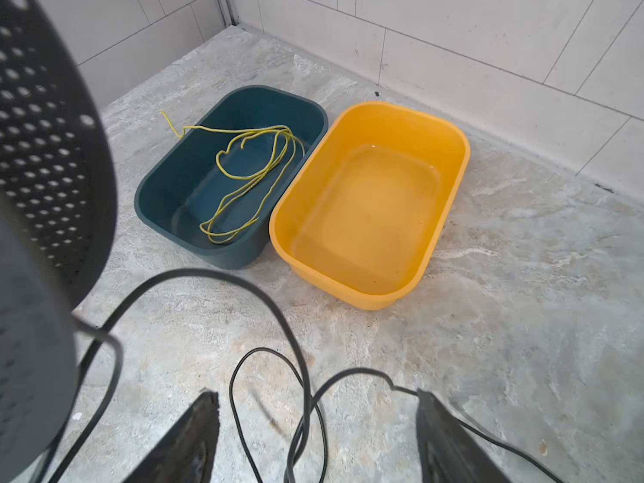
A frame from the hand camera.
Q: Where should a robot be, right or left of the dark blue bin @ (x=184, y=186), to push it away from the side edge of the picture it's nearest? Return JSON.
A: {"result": "left"}
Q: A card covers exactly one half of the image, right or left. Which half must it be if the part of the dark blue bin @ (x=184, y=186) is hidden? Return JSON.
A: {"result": "left"}
